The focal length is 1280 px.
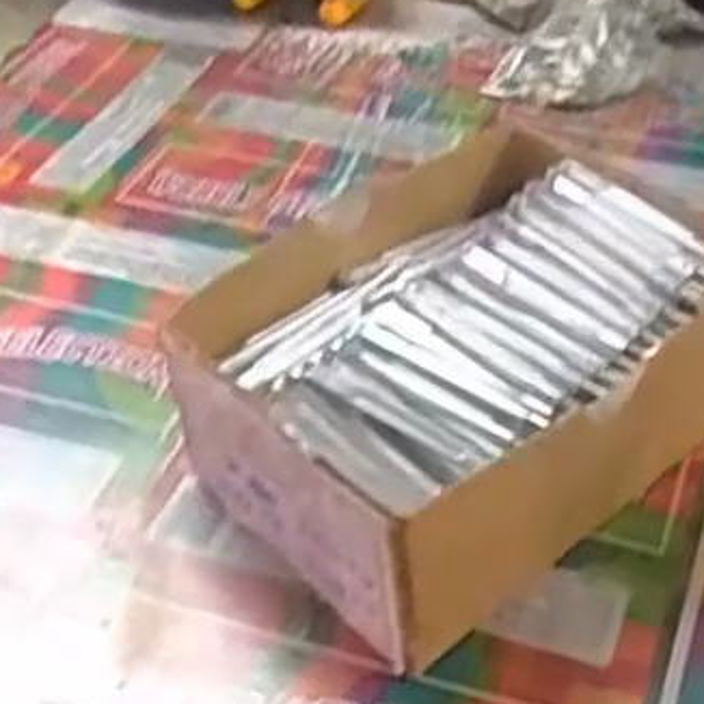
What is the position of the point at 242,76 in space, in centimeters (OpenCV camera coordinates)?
(-5.4, -13.7, 63.7)

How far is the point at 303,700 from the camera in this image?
376 mm

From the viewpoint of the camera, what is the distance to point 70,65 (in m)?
0.651

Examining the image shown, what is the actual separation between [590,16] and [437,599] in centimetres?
33.5

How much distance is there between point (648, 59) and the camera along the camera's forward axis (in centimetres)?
59.0

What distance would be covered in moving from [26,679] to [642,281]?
221mm

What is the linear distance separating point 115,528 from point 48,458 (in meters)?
0.041

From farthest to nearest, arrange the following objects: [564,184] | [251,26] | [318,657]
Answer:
[251,26] → [564,184] → [318,657]

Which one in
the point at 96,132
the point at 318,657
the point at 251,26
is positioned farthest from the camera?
the point at 251,26

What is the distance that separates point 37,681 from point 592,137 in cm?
33.9

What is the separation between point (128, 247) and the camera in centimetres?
54.1

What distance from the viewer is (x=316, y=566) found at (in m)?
0.398

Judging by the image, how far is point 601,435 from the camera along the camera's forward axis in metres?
0.378

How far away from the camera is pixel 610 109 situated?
1.963 ft

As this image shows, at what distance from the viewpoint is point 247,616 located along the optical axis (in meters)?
0.401

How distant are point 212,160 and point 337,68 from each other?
0.098 metres

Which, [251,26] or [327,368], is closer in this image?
[327,368]

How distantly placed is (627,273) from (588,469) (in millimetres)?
69

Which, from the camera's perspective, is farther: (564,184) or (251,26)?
(251,26)

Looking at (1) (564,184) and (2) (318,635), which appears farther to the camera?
(1) (564,184)

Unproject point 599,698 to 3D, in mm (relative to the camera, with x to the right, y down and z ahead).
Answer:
(71, 99, 367)

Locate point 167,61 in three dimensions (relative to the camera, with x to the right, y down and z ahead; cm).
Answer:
(-9.2, -14.6, 64.7)

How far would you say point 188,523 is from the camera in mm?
431
